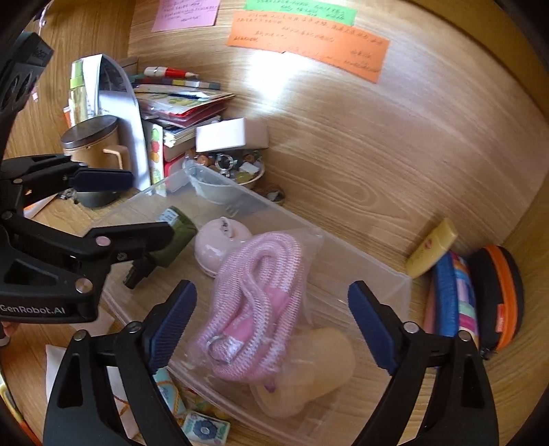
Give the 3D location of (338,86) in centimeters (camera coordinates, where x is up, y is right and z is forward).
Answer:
(17.2, 8.2, 20.8)

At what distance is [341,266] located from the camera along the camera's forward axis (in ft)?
0.636

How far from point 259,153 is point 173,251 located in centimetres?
18.4

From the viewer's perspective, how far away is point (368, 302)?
88mm

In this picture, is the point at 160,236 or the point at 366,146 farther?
the point at 366,146

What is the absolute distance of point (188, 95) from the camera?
0.213 meters

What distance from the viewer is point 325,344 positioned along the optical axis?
0.126 meters

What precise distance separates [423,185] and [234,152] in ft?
0.857

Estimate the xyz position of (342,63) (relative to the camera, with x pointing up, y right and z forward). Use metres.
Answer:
(0.195, 0.085, 0.186)

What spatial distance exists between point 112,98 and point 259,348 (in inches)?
13.07

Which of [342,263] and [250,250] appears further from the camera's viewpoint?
[342,263]

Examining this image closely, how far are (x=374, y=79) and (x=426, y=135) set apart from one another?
3.71 inches

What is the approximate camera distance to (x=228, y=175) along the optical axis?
24.9 centimetres

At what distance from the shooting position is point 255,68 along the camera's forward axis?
0.750 feet

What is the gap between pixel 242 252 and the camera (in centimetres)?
16.1

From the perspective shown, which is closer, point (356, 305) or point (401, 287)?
point (356, 305)

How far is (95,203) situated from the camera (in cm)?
22.7
